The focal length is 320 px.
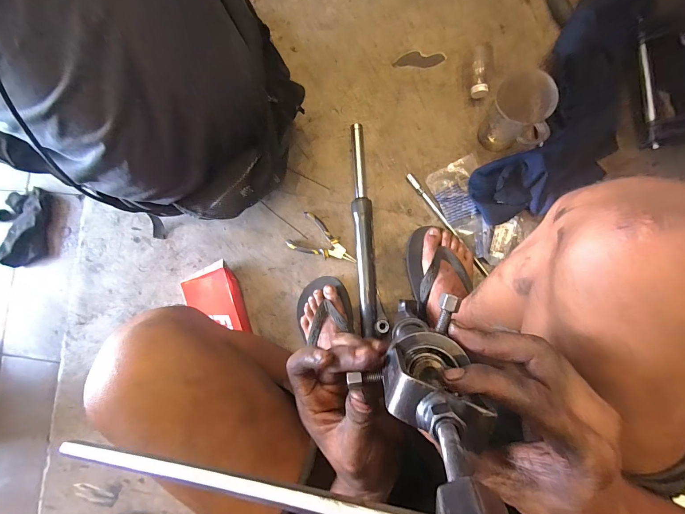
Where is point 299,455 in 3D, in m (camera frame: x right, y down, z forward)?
(-0.041, 0.186, 0.305)

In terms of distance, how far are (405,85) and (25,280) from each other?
986mm

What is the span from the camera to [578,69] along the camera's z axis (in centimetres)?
62.3

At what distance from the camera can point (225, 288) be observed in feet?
2.131

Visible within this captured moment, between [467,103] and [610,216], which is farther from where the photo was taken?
[467,103]

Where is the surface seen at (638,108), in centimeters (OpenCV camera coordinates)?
(56.3, -28.3, 63.7)

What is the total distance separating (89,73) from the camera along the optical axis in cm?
31.6

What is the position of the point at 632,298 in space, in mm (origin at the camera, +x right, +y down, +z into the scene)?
(155, 22, 180)

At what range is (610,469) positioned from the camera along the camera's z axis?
0.545 feet

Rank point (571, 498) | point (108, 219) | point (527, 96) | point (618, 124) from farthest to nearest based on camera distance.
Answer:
point (108, 219) > point (618, 124) > point (527, 96) > point (571, 498)

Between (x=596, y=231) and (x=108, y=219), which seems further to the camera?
(x=108, y=219)

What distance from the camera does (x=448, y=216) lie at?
647mm

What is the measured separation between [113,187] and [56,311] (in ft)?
1.654

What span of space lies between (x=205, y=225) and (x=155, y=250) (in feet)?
0.425

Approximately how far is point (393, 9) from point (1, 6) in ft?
2.233

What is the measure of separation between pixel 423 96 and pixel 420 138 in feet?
0.311

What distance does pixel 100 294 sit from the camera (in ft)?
2.390

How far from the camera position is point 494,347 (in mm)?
195

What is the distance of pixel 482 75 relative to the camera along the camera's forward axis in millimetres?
653

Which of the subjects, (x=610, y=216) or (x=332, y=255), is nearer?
(x=610, y=216)

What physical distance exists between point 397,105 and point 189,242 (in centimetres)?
54.3

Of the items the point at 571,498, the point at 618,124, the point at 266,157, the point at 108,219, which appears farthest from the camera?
the point at 108,219

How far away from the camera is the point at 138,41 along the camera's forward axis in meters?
0.326
